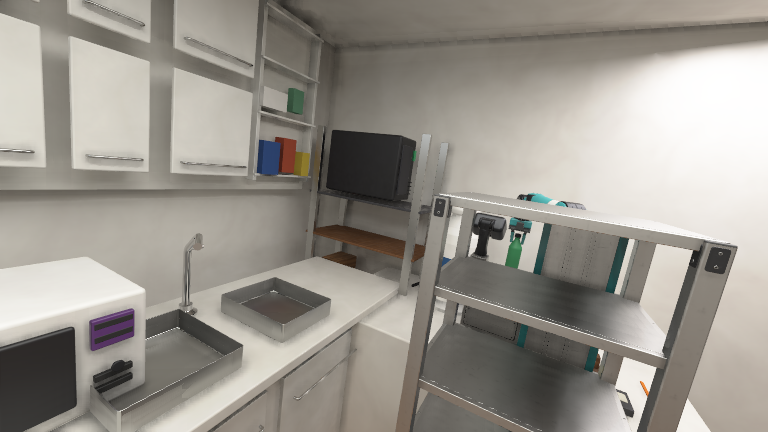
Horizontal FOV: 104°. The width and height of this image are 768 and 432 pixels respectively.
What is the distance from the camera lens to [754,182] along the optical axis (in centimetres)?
161.0

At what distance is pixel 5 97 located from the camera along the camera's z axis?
39.46 inches

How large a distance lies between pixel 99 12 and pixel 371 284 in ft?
6.089

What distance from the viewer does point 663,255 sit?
1.806 metres

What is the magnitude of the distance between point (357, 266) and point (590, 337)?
7.609 feet

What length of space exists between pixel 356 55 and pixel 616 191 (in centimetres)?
223.8

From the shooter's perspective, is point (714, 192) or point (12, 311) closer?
point (12, 311)

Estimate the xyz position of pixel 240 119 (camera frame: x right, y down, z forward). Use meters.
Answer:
(-0.836, -0.562, 1.762)

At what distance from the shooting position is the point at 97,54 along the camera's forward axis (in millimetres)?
1177

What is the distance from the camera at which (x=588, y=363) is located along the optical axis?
3.086ft

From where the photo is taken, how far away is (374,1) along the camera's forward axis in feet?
6.150

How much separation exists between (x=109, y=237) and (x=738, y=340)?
342.6 centimetres

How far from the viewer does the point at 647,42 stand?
176.3 centimetres

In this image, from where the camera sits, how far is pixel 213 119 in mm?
1624

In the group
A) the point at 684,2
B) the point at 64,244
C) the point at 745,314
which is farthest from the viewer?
the point at 745,314

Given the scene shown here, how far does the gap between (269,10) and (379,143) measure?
3.494ft

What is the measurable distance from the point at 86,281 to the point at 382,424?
1.500 m

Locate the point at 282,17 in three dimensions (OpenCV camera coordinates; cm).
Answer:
(-65.9, -128.9, 196.6)

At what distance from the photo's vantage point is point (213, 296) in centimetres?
162.8

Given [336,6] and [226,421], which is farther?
[336,6]

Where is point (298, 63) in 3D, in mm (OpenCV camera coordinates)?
(-634, -1131, 2244)

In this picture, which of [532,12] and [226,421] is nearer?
[226,421]

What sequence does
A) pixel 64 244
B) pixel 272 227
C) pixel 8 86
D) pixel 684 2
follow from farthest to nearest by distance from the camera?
pixel 272 227 > pixel 684 2 > pixel 64 244 > pixel 8 86
